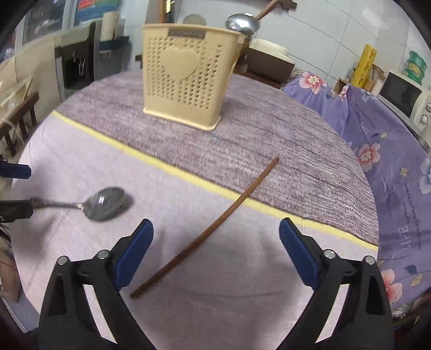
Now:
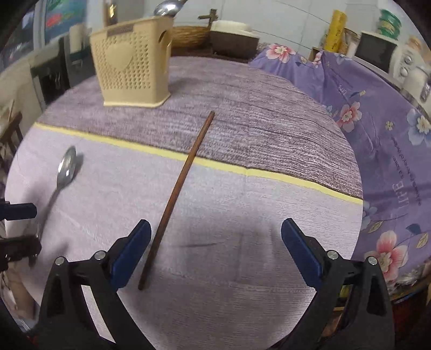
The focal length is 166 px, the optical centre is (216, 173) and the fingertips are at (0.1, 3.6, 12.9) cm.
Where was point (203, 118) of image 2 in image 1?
[260, 156]
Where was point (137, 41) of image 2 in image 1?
[206, 53]
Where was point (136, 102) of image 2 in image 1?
[186, 120]
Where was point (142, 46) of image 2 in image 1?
[211, 61]
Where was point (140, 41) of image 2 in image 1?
[210, 53]
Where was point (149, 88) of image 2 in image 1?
[207, 110]
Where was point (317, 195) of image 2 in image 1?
[349, 245]
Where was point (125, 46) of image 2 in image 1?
[189, 54]
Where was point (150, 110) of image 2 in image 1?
[203, 134]
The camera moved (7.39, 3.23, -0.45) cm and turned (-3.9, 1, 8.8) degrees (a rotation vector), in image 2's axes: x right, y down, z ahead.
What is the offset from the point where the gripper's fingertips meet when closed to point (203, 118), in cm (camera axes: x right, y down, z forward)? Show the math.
Match in image 1: (260, 156)
Lens distortion: small
Without the rotation = (260, 156) rotated by (3.9, -1, -8.8) degrees = (253, 138)
Shift in x = 253 - 203 = 50 px
Pixels from centre = 253 - 216 = 37 px
Depth = (focal length * move right - pixels from centre * move ahead) / shift = (166 * 7.39 - 37 * (-0.45)) / 50 = (1226.74 - (-16.65)) / 50 = 1243.39 / 50 = 24.9 cm
Right of the camera ~ -1.9 cm
Down from the camera ~ -8.7 cm
Offset = (right, down, depth) - fingertips = (-1.9, -8.7, 24.9) - (0.1, 3.6, 12.9) = (-2.0, -12.3, 12.0) cm
Between the fingers? no
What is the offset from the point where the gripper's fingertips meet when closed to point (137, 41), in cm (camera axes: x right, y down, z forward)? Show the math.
Match in image 1: (206, 53)
Lens distortion: too large to triangulate
Depth ~ 15.9 cm
Right of the camera ~ -11.2 cm
Down from the camera ~ -18.8 cm
Offset = (right, down, depth) - fingertips = (-11.2, -18.8, 15.9) - (0.1, 3.6, 12.9) = (-11.3, -22.4, 3.0) cm
Between the fingers? no
